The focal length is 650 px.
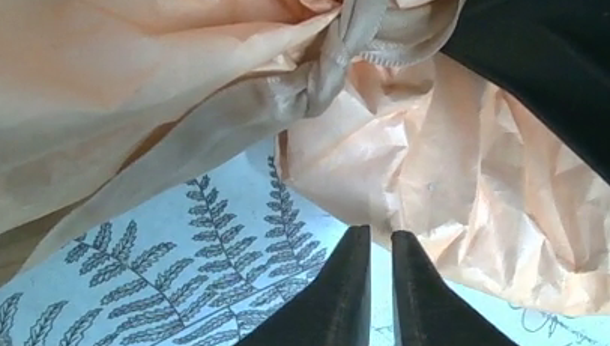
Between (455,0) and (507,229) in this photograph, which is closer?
(455,0)

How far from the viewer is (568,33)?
0.12m

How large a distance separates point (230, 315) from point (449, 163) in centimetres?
7.1

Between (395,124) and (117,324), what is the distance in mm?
85

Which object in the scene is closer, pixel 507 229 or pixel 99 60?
pixel 99 60

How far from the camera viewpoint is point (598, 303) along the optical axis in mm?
173

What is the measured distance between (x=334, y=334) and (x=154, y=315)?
9.4 cm

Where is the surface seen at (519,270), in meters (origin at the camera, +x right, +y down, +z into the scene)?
(0.057, 0.026, 0.165)

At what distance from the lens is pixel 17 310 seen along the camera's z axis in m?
0.16

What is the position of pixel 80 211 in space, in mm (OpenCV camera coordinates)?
(-45, 8, 140)

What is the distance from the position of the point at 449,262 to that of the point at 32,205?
0.316ft

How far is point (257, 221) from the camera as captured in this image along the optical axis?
0.565 ft

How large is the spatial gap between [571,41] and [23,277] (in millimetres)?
133

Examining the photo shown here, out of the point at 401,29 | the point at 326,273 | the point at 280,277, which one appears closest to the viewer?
the point at 326,273

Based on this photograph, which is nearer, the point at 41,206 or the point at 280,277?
the point at 41,206

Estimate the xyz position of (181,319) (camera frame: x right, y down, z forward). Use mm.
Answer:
(-31, 37, 172)

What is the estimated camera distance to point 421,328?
84 millimetres

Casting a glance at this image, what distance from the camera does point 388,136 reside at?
145 mm

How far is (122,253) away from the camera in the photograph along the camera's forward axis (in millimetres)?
165

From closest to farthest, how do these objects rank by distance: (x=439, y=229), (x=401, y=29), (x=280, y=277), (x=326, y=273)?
(x=326, y=273) < (x=401, y=29) < (x=439, y=229) < (x=280, y=277)

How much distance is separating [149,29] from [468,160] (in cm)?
7.7

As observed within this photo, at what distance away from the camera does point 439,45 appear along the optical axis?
0.13 metres

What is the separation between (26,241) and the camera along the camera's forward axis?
0.15 meters
